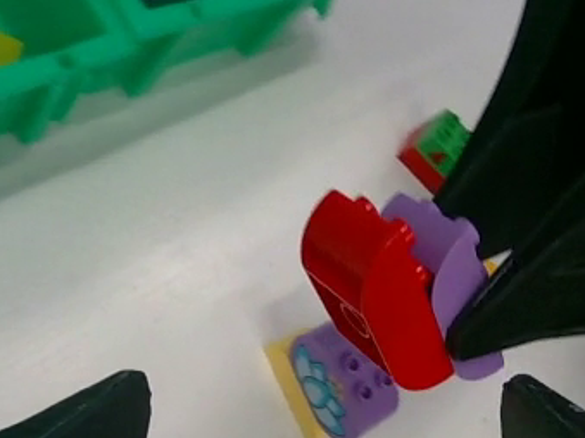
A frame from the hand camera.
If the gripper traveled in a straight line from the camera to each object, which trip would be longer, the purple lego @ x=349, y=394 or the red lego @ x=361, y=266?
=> the purple lego
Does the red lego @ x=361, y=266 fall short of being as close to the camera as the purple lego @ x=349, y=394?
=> no
